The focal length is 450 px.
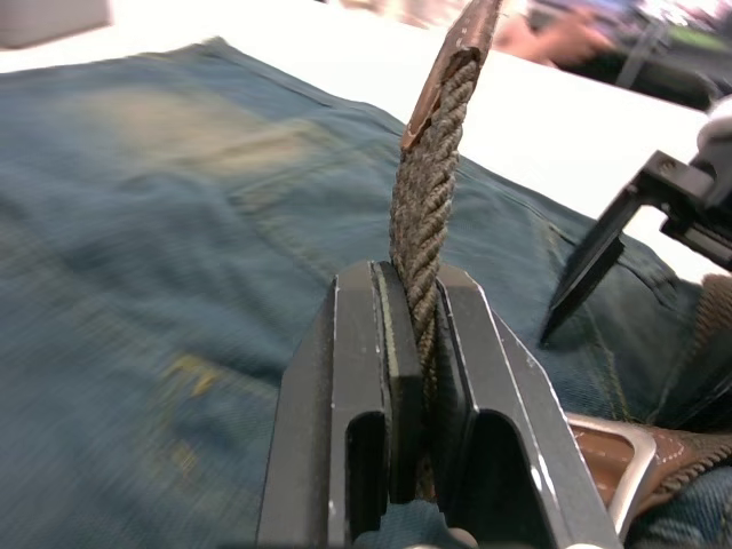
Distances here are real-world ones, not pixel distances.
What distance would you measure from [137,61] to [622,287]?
0.434m

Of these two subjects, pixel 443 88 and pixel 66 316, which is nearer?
pixel 443 88

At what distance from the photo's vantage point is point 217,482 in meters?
0.134

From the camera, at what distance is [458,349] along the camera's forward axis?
0.209 feet

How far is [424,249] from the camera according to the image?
0.072 metres

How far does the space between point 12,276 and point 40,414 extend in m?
0.070

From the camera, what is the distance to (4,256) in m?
0.186

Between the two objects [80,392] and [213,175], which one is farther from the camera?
[213,175]

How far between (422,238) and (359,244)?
0.162m

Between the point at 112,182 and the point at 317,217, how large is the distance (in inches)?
4.24

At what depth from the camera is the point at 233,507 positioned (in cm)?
13.0

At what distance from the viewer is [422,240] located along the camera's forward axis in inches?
2.85

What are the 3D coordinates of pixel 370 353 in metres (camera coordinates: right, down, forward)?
(0.000, 0.011, 0.063)

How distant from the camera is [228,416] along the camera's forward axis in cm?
15.1

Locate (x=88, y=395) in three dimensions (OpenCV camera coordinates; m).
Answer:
(-0.094, 0.041, 0.151)

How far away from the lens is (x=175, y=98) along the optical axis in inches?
13.77

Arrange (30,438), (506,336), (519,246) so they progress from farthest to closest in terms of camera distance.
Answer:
(519,246), (30,438), (506,336)

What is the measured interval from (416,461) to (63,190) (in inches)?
9.09

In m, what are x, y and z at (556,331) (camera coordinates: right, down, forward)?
(0.087, 0.027, 0.205)

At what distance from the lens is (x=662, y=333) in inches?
8.60

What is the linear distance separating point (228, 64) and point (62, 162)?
237mm

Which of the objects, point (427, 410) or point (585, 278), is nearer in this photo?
point (427, 410)

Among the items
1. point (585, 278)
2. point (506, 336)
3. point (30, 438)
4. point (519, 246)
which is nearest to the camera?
point (506, 336)
